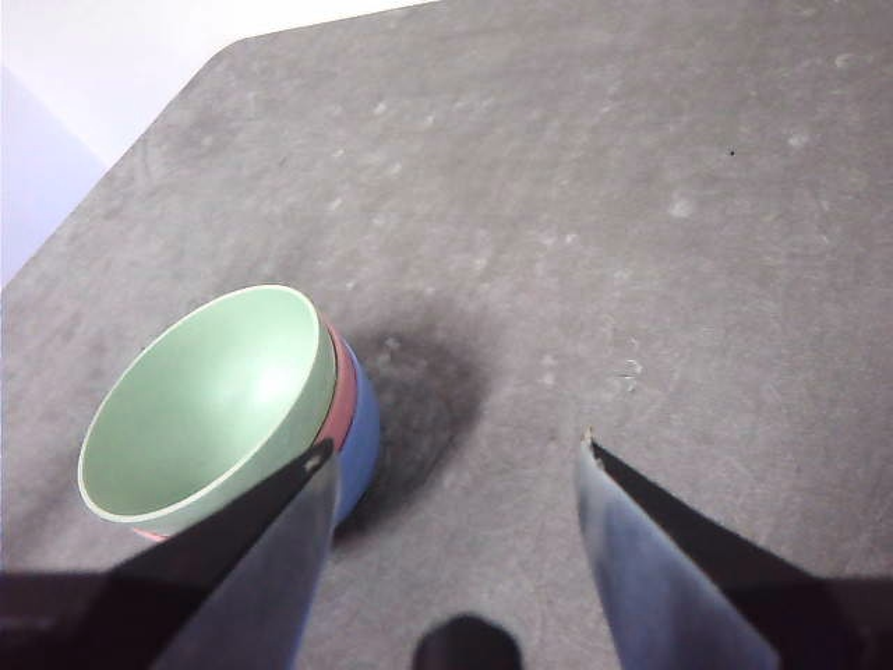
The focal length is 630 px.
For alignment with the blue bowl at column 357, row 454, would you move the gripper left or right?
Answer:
Left, as far as I can tell.
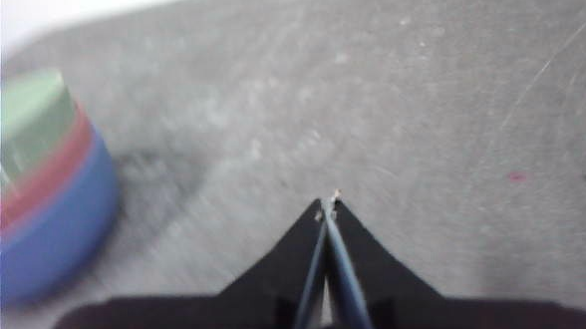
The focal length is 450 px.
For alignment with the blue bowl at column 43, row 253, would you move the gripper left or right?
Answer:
Left, as far as I can tell.
